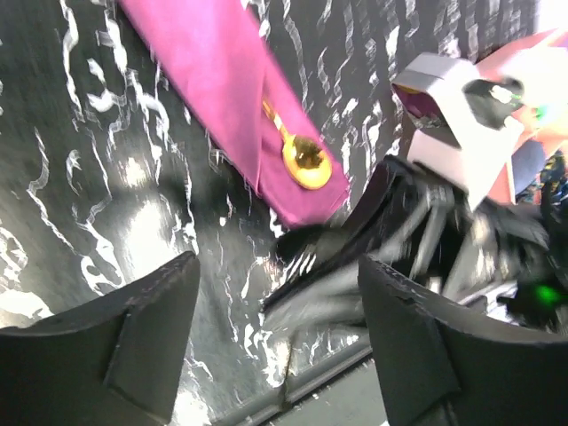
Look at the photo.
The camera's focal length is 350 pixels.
the point at (145, 223) distance from lens: 27.5 centimeters
farther item, the point at (371, 374) vs the point at (31, 255): the point at (371, 374)
distant one of the point at (59, 216), the point at (263, 122): the point at (263, 122)
farther target (the point at (235, 248), the point at (135, 296)): the point at (235, 248)
the point at (263, 122) → the point at (59, 216) length: 17.3 centimeters
